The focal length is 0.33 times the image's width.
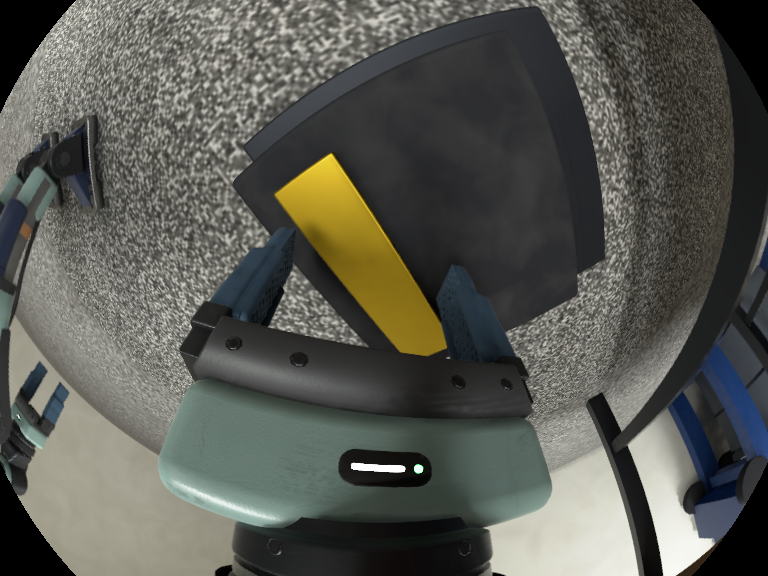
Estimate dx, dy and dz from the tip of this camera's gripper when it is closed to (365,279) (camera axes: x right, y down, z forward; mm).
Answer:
(-6, 7, 39)

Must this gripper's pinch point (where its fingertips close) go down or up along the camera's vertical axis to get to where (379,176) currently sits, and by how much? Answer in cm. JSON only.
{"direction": "up", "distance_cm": 6.0}

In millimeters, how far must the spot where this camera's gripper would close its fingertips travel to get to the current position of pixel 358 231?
31

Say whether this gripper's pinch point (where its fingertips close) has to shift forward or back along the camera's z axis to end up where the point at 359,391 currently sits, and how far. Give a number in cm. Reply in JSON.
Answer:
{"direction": "back", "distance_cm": 9.7}

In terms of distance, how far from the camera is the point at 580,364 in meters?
0.456

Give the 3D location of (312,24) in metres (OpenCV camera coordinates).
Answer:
(-0.068, -0.250, 0.141)

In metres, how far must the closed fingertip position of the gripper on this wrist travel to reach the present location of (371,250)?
0.028

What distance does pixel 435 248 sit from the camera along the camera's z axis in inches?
7.42

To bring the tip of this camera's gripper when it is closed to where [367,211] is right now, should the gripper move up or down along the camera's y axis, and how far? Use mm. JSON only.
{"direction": "up", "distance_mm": 37}

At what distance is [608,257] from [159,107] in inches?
26.03

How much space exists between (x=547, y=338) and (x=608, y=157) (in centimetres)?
31.9

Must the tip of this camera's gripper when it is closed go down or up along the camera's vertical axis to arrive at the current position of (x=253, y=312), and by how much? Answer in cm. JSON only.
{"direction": "down", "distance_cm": 2.2}

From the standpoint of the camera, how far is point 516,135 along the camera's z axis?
5.37 inches

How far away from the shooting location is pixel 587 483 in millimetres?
1194

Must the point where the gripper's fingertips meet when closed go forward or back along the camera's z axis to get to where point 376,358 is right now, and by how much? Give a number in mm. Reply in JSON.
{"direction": "back", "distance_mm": 87}

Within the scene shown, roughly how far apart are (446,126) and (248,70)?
0.212m

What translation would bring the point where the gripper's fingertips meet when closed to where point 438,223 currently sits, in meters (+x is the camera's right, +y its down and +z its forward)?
(0.047, -0.033, 0.024)

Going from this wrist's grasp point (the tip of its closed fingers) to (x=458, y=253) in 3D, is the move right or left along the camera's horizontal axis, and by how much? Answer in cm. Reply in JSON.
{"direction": "right", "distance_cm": 6.6}

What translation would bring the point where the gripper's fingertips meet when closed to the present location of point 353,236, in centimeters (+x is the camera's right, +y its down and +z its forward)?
(-1.3, -2.2, 1.9)

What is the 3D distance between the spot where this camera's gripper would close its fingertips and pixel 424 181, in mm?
68
